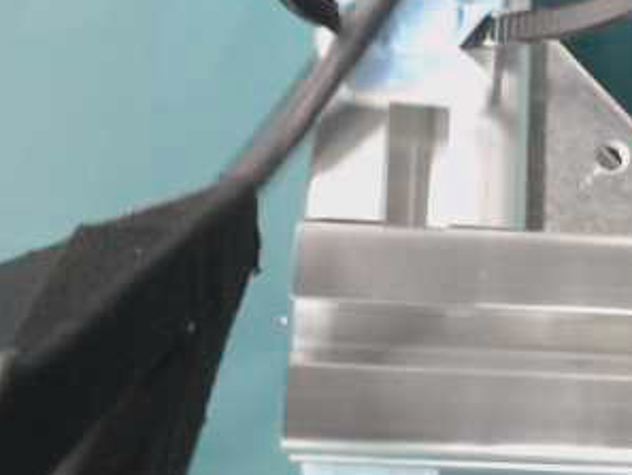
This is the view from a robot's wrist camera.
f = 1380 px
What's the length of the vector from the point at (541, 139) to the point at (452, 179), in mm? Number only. 14
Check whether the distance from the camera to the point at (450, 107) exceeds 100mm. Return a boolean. True
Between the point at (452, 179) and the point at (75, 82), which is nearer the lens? point at (452, 179)
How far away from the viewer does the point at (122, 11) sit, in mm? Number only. 223
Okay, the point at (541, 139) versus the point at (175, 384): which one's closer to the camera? point at (175, 384)
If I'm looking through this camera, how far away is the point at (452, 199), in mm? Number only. 184
